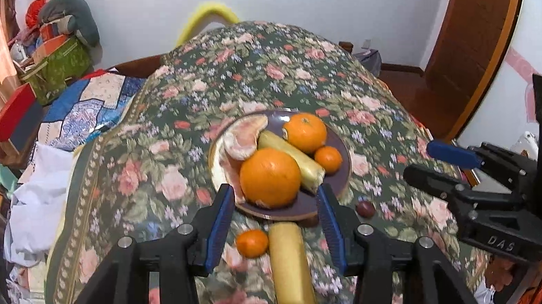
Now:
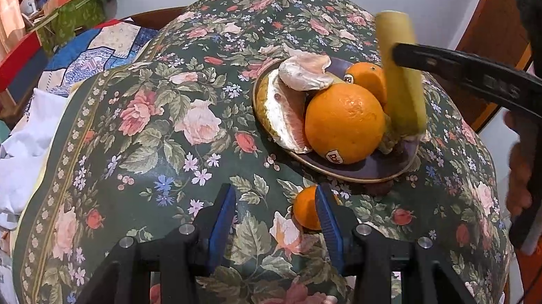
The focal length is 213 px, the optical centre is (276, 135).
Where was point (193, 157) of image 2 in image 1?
[170, 208]
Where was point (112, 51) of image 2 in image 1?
[102, 102]
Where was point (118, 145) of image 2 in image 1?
[120, 202]
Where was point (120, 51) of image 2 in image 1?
[109, 102]
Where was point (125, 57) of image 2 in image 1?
[114, 107]
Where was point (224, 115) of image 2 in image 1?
[189, 175]
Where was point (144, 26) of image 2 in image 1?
[128, 75]
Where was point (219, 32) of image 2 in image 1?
[188, 90]
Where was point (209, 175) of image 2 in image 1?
[181, 221]
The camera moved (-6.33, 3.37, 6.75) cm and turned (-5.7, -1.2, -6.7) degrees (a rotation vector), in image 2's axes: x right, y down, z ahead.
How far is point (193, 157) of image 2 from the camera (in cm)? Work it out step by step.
In image 1: (170, 208)
Lens distortion: too large to triangulate
Depth by eye ~ 16.6 cm
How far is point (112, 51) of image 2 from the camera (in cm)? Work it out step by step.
In image 1: (102, 102)
Lens distortion: too large to triangulate
Depth by eye ~ 55.3 cm
